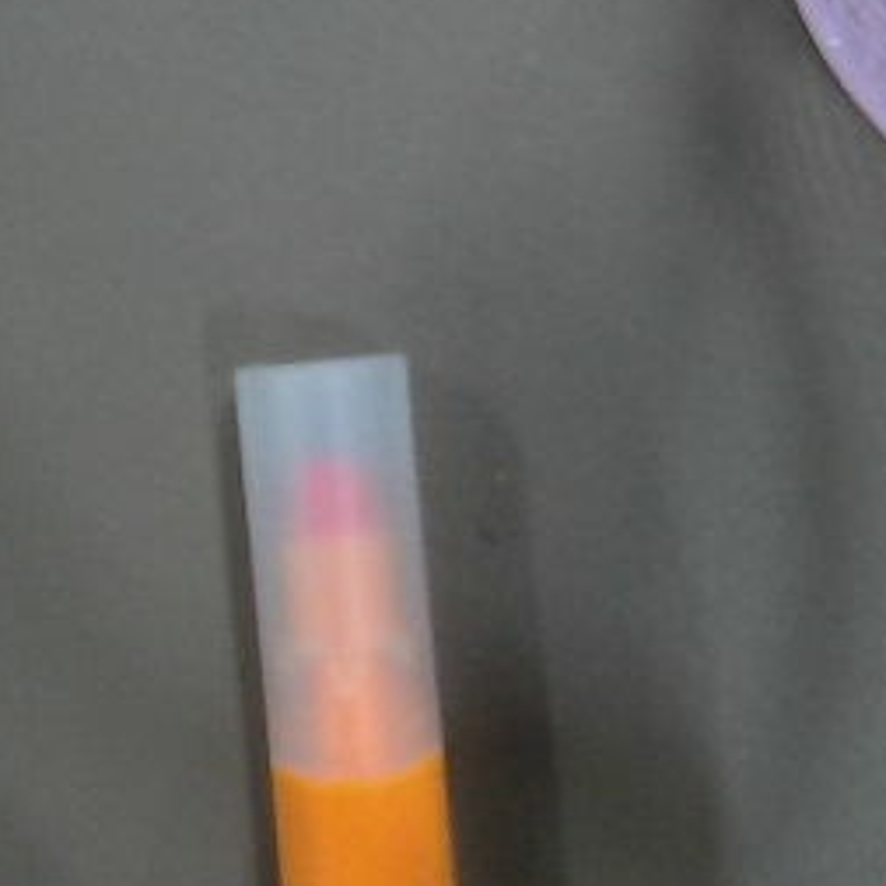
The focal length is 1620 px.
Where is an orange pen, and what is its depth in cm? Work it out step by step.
Location: (351, 716)
Edges: (269, 725), (436, 710)
Apparent span = √((436 − 269)² + (725 − 710)²) = 168 px
True span ≈ 1.5 cm
Depth = focal length × true span ÷ apparent span = 1620 × 1.5 ÷ 168 = 14.5 cm
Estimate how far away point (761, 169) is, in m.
0.156
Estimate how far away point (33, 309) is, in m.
0.157
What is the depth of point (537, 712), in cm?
15.5
